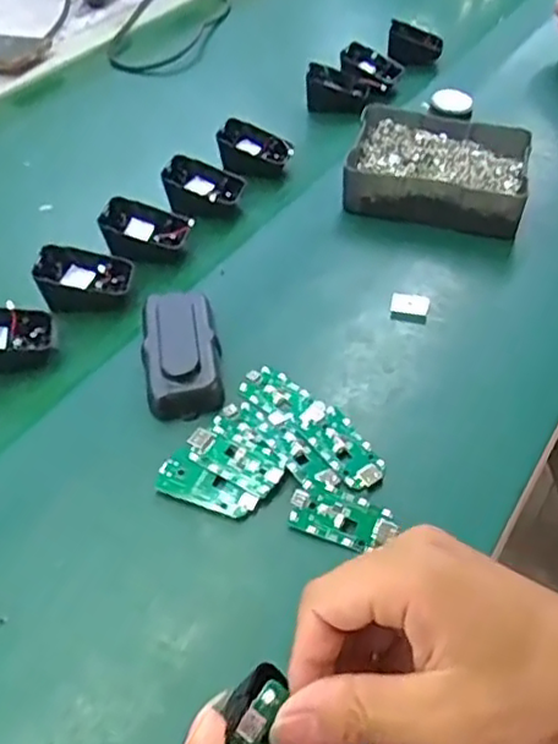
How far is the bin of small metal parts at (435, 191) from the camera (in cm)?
64.7
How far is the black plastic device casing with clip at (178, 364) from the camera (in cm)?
49.2
